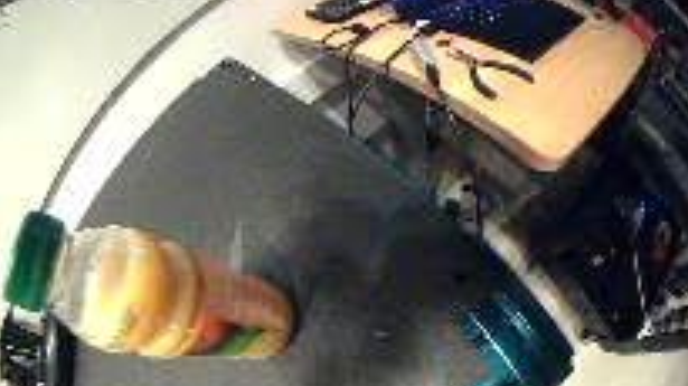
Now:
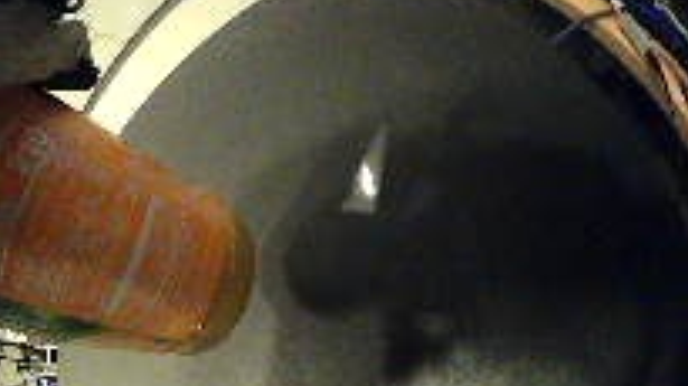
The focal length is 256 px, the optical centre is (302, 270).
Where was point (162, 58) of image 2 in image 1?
[95, 175]
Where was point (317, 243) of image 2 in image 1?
hidden
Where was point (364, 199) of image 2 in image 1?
[235, 264]
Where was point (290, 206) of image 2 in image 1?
hidden
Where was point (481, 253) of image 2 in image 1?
[292, 273]
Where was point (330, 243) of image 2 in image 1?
hidden
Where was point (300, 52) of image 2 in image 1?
[192, 169]
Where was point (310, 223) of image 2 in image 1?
hidden
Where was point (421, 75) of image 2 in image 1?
[258, 175]
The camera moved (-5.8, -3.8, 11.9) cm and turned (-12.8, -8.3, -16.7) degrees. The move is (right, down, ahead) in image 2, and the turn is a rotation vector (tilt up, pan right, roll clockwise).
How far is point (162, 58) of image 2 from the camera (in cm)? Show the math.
In image 1: (95, 175)
Lens distortion: too large to triangulate
Depth: about 50.9 cm
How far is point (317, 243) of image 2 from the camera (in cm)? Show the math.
In image 1: hidden, so can't triangulate
Depth: about 16.2 cm
